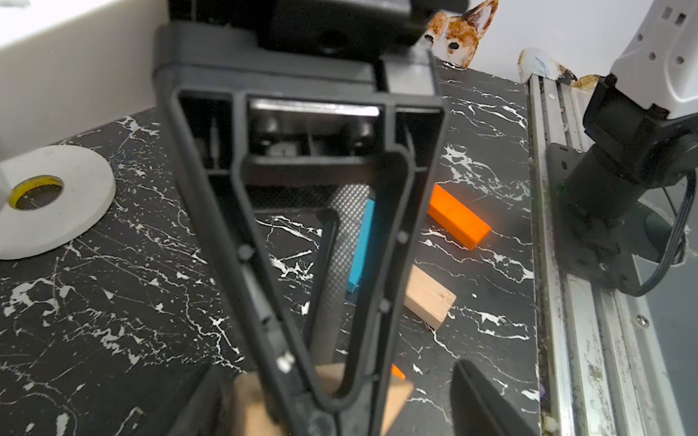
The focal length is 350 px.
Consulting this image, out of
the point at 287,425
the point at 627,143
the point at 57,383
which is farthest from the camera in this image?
the point at 627,143

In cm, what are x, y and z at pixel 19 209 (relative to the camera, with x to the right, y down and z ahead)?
(-29.0, -0.8, 29.7)

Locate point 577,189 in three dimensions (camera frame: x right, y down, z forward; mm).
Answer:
(244, -31, 378)

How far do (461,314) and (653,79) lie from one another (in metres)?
0.226

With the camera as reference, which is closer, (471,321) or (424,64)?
(424,64)

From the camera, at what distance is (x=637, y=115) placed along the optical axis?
0.288 m

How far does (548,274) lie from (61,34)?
38.3 centimetres

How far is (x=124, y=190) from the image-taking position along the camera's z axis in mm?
329

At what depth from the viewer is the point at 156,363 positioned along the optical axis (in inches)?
9.78

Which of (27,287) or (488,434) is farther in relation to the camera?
(27,287)

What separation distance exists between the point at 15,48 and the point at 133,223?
281 mm

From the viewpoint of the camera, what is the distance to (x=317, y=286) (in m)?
0.116

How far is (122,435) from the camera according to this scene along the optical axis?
223 mm

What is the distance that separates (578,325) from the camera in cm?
31.7

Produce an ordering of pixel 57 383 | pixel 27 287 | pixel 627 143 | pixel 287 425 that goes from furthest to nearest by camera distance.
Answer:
pixel 627 143 > pixel 27 287 > pixel 57 383 > pixel 287 425

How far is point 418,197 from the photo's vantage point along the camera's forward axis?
0.079 m

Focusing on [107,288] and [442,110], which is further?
[107,288]

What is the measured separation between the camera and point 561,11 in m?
0.518

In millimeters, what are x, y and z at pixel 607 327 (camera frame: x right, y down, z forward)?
(225, 87, 320)

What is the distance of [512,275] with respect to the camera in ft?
1.114

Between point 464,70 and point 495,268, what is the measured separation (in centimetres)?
36.6

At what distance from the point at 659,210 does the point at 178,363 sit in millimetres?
518

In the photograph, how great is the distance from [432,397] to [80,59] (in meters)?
0.273
